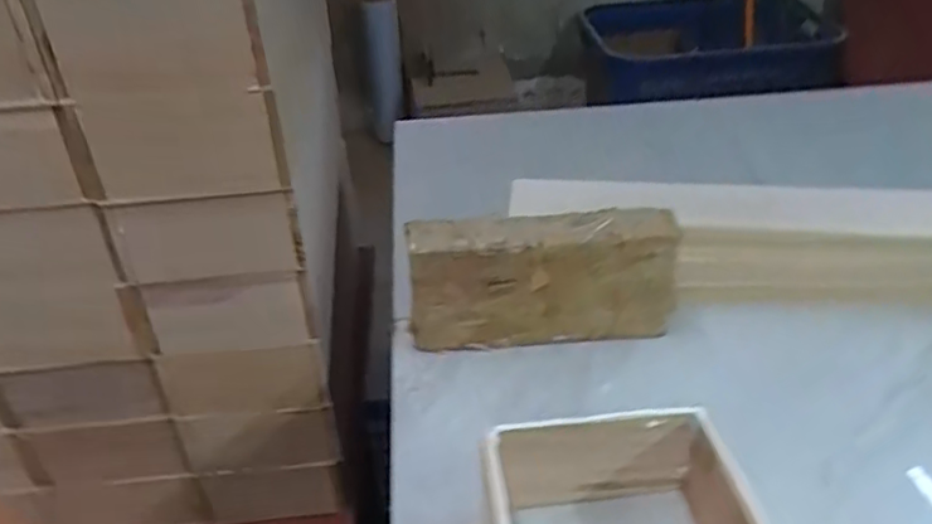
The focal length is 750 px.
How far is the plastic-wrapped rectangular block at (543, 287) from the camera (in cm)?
60.5
